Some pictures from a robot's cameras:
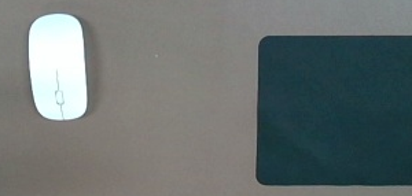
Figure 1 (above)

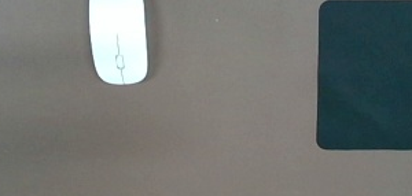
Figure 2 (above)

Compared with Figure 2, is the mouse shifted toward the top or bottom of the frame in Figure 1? Bottom.
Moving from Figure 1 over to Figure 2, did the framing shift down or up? Down.
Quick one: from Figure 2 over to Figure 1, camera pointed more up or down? Up.
